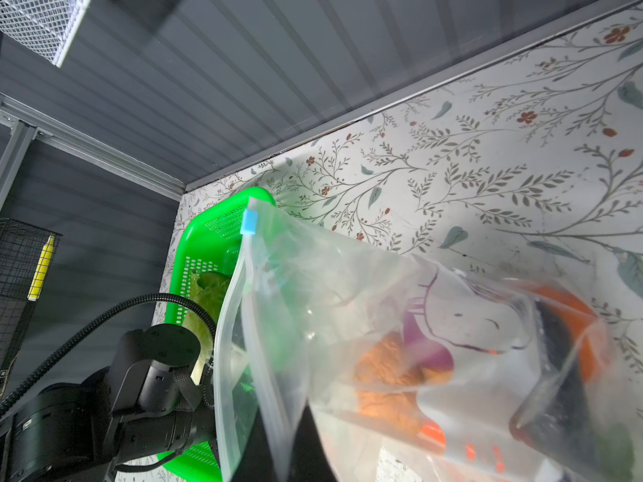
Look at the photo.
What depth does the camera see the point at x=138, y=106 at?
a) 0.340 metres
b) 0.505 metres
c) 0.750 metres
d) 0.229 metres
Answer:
b
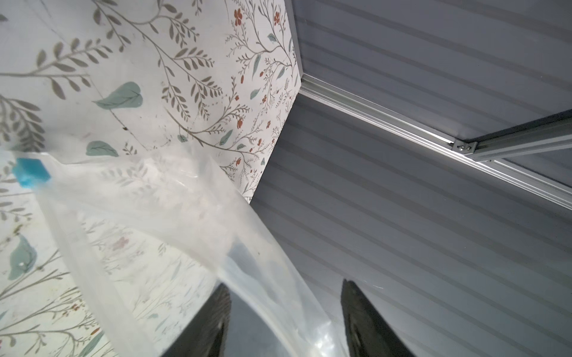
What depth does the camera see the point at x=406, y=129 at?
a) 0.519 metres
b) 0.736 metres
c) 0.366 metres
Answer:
a
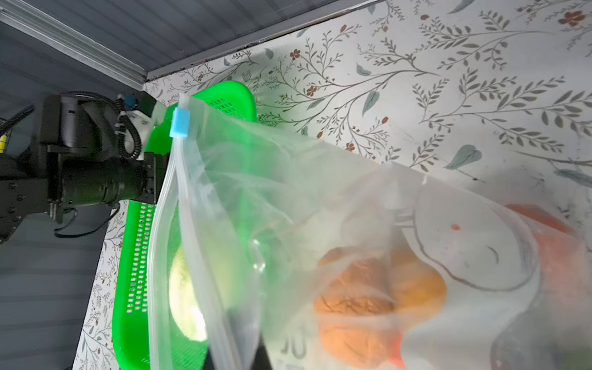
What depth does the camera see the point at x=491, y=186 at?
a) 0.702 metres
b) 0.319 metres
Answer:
b
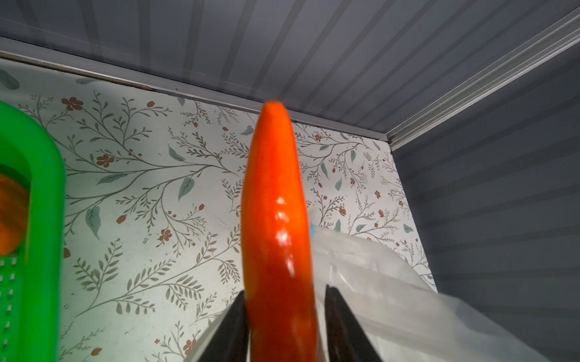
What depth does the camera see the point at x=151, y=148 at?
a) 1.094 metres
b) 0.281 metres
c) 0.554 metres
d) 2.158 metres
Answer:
b
